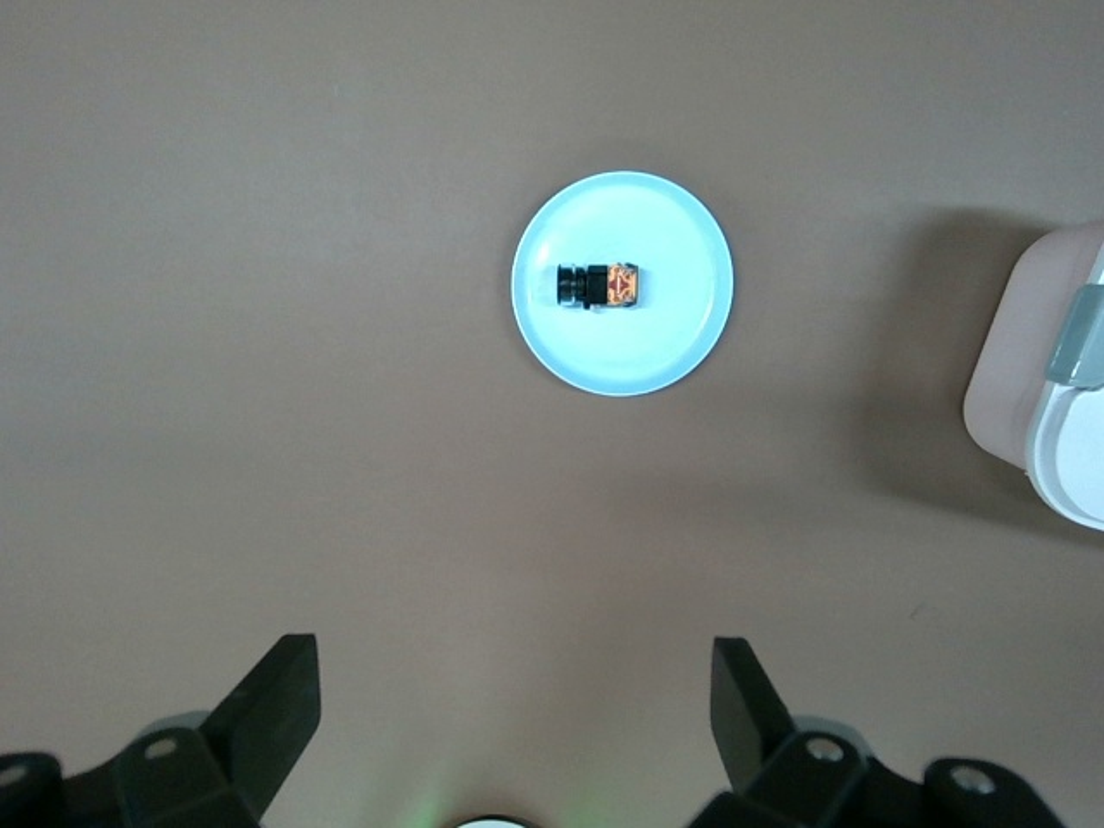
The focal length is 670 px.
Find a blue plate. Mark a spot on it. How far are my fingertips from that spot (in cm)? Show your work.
Where the fingertips would meet: at (515, 674), depth ≈ 16.4 cm
Blue plate: at (614, 216), depth ≈ 56.1 cm
Ahead = object depth − fingertip depth = 56.1 − 16.4 = 39.7 cm
Right of the fingertips ≈ 5.9 cm
Down from the fingertips ≈ -23.4 cm
Distance = √(ahead² + right² + down²) = √(39.7² + 5.9² + (-23.4)²) = 46.5 cm
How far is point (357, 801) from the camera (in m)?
0.691
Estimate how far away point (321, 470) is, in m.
0.623
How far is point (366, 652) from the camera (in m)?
0.657
